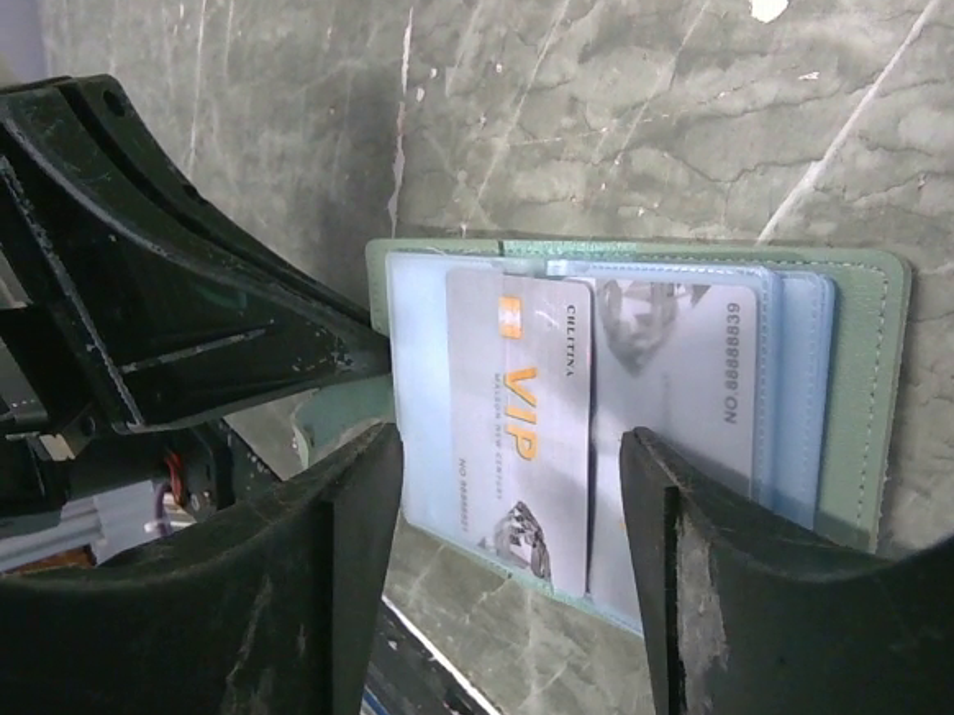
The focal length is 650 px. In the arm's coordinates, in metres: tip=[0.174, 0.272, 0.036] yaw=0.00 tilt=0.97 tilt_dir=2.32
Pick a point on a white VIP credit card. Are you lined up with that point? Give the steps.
White VIP credit card: pixel (518, 332)
Going straight down, the gripper lands at: (579, 415)
Error right in the picture ≈ -0.021 m
Error up in the picture ≈ 0.019 m
Picture right, in the arm's axes = (cos(yaw), sin(yaw)) = (cos(0.00), sin(0.00)) = (1.000, 0.000)
Picture up, in the arm's axes = (-sin(yaw), cos(yaw)) = (0.000, 1.000)
Move = error right × picture right + error up × picture up = -0.021 × (1.000, 0.000) + 0.019 × (0.000, 1.000) = (-0.021, 0.019) m
Target = tip + move = (0.174, 0.272) + (-0.021, 0.019) = (0.153, 0.291) m
Length of the move = √((-0.021)² + 0.019²) = 0.028 m
Lined up (within 0.02 m)? 0.028 ≥ 0.02, so no
